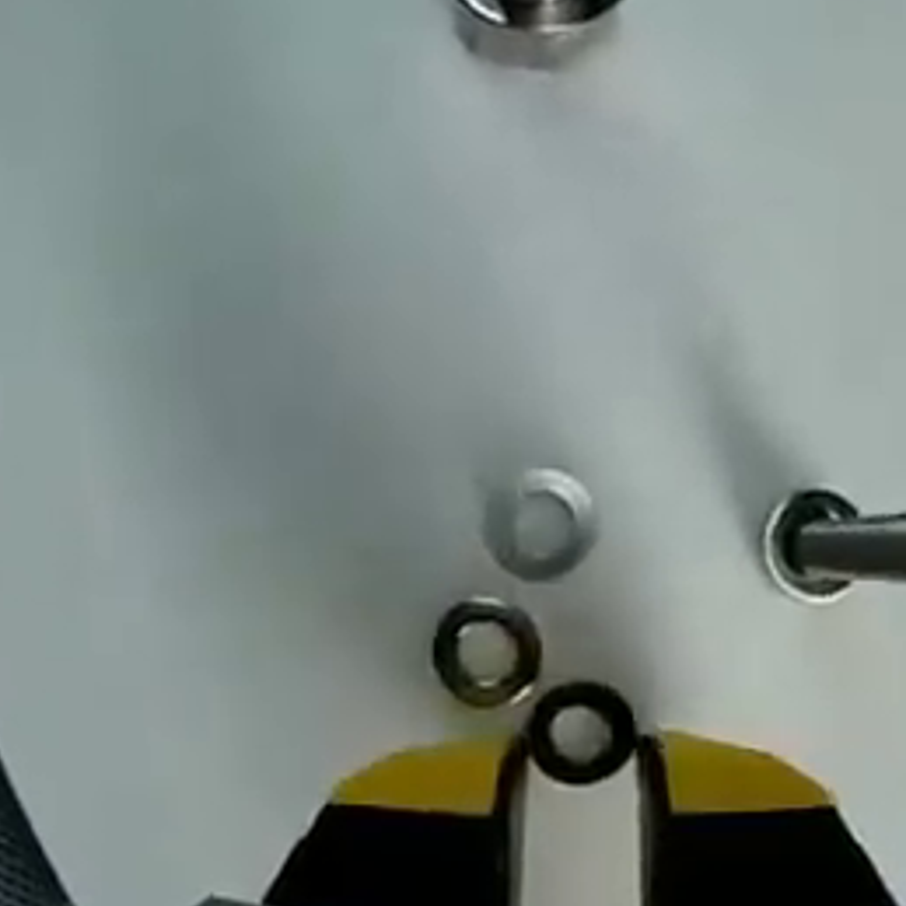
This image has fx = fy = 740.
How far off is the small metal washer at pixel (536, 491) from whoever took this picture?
I'd say 12.9 centimetres.
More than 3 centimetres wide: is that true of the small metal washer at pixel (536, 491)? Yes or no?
No.
